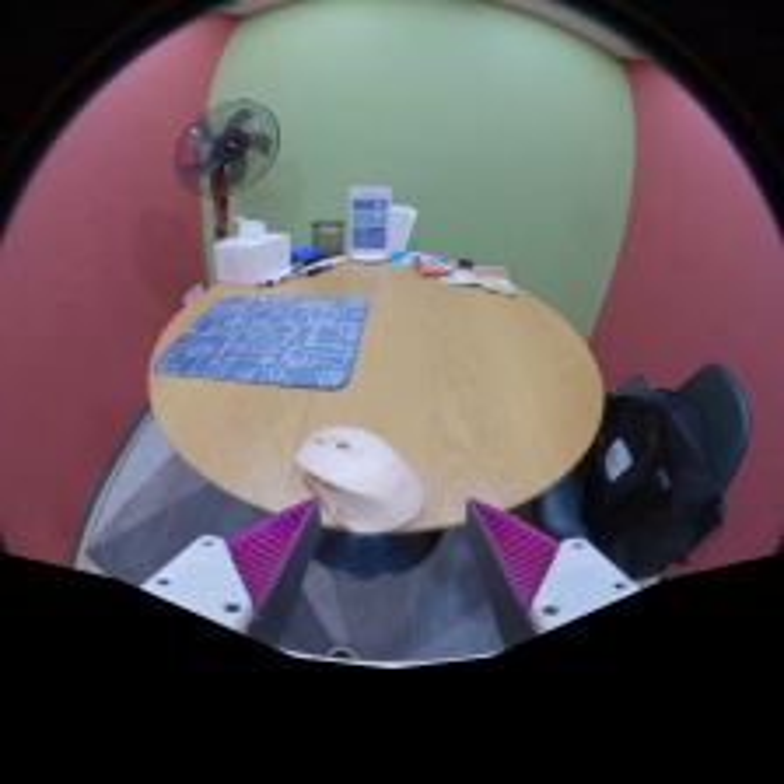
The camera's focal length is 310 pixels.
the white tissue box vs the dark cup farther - The dark cup.
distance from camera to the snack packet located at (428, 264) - 678 millimeters.
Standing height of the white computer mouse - 44 millimeters.
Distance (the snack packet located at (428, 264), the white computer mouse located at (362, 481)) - 601 millimeters.
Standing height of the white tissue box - 86 millimeters.
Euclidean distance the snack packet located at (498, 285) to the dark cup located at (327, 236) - 442 millimeters.
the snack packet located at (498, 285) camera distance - 677 millimeters.
